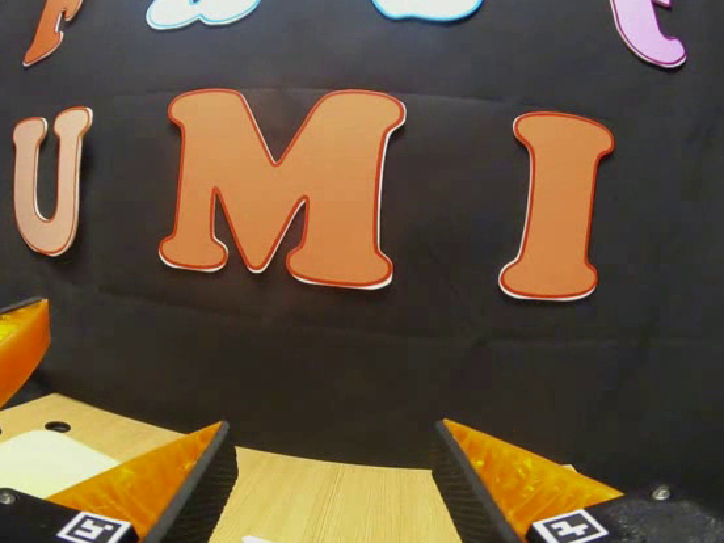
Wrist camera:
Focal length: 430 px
[request] how far is it pixel (194,76) to pixel (196,412)
Report lengths in cm.
[reply] 65.4 centimeters
[request] How far does pixel (470,161) sit from pixel (666,169) (cm)?
[reply] 34.8 centimeters
[request] Please determine how far apart pixel (408,63) and pixel (230,291) are. Report lengths in cm.
[reply] 47.2 centimeters
[request] What is the distance between the camera and pixel (196,412) (cm)?
[reply] 67.0 centimeters
[request] Looking at this photo, what's the depth of pixel (230,291) (cm)?
[reply] 61.2 centimeters
[request] What is the depth value of pixel (194,76) (cm)?
[reply] 57.1 centimeters
[request] Depth reading at pixel (649,336) (cm)?
[reply] 57.4 centimeters
